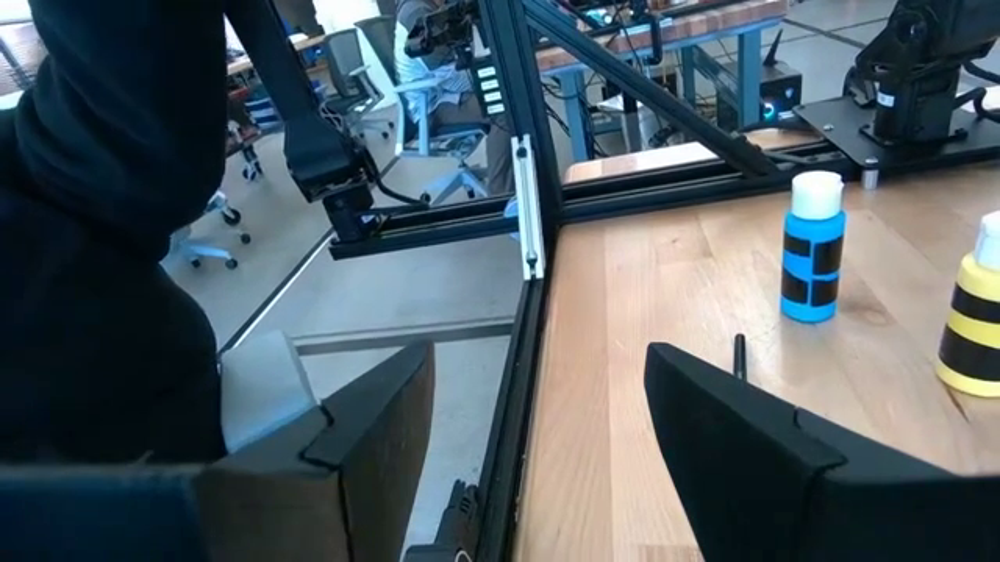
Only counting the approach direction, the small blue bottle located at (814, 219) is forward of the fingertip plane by 210 mm.
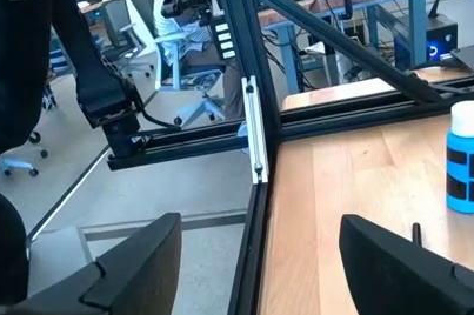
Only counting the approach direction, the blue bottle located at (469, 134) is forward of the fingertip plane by 208 mm.
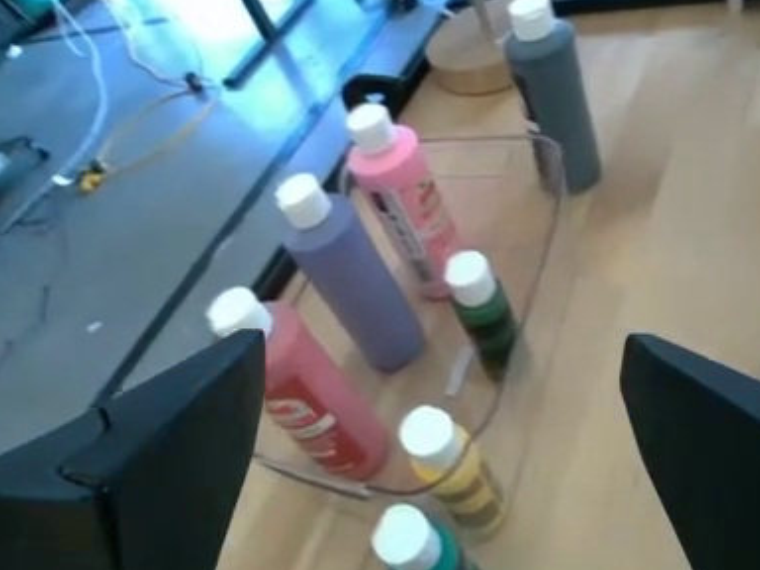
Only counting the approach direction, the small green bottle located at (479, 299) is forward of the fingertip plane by 248 mm.
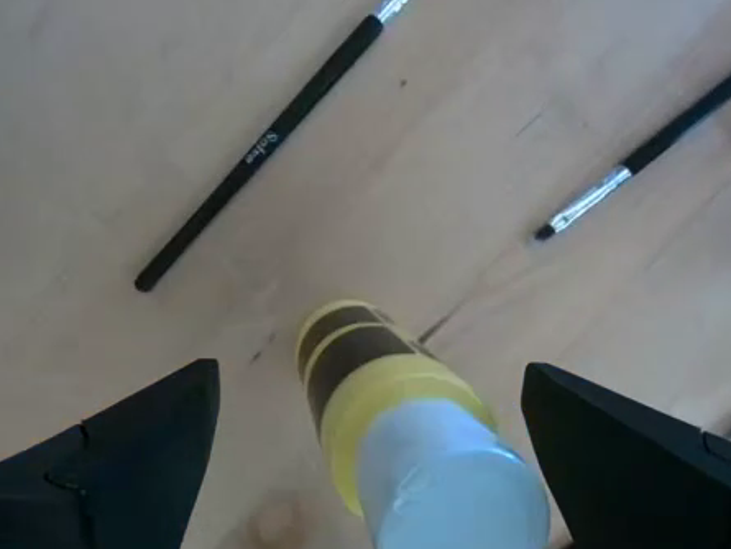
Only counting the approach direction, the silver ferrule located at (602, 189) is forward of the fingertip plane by 78 mm.
